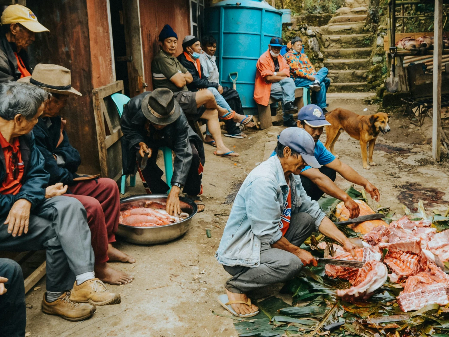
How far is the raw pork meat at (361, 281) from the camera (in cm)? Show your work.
Edge pixels: (346, 300), (384, 264)
Real size ≈ 37.0 cm
Apparent size = sqrt((384 - 346)^2 + (300 - 264)^2) = 52 px
Focal length ≈ 500 px
Distance = focal length * real size / apparent size = 500 * 37.0 / 52 = 355.8 cm
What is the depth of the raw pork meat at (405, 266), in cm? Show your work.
Edge pixels: (383, 261), (427, 261)
Real size ≈ 34.2 cm
Apparent size = 427 - 383 = 44 px
Distance = focal length * real size / apparent size = 500 * 34.2 / 44 = 388.6 cm
